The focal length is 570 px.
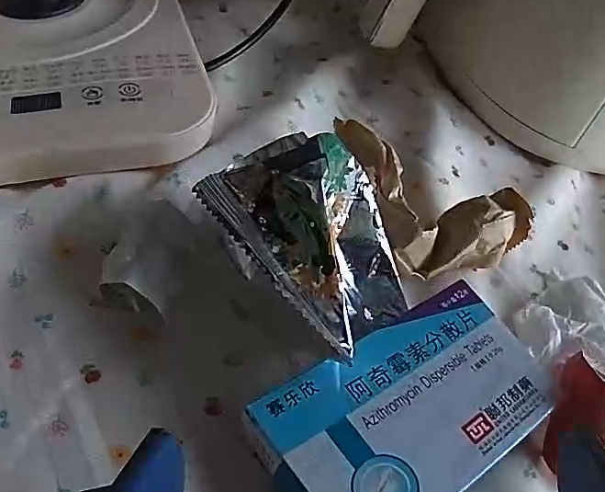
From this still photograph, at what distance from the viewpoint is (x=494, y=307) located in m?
0.258

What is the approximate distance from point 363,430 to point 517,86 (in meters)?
0.249

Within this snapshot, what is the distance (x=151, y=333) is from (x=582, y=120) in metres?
0.283

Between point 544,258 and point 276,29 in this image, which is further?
point 276,29

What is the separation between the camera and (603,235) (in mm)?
322

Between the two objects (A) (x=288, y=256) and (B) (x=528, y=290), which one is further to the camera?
(B) (x=528, y=290)

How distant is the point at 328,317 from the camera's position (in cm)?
18.0

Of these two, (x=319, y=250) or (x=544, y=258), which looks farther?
(x=544, y=258)

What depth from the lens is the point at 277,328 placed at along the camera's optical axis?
0.722ft

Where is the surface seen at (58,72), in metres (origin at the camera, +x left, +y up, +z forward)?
(0.120, 0.085, 0.249)

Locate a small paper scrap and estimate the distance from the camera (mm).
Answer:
(128, 275), 192 mm

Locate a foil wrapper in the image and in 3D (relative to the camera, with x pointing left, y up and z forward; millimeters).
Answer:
[313, 229], at (-4, 5, 184)

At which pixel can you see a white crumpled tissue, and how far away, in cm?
(583,326), 23.4 cm

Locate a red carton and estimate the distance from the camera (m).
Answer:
(578, 400), 0.195 m

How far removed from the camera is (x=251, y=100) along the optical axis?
31.2 centimetres

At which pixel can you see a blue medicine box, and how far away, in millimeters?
(400, 426), 176 millimeters

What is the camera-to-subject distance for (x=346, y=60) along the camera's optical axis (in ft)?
1.186

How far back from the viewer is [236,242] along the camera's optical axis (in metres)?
0.182

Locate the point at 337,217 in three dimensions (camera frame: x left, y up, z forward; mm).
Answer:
(-12, 10, 190)

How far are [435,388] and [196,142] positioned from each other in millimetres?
148

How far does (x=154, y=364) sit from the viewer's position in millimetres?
197

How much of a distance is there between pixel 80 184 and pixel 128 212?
0.025m
